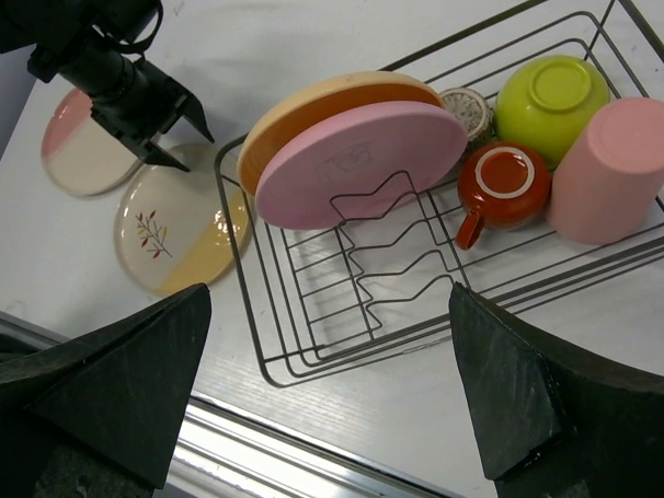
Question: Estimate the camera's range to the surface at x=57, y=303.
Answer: 61.4 cm

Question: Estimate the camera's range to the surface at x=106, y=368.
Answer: 8.7 cm

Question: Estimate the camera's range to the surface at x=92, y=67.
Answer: 42.3 cm

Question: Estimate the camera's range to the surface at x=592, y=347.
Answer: 39.6 cm

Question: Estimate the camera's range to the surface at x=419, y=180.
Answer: 43.1 cm

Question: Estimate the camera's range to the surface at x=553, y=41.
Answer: 47.6 cm

